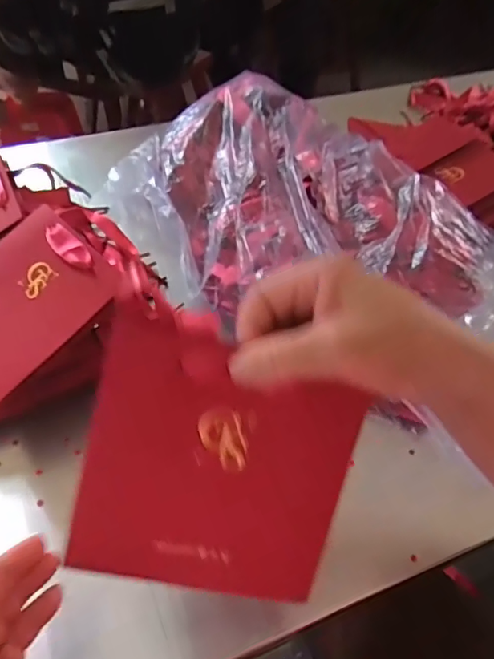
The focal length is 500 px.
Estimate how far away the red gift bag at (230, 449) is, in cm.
26.6
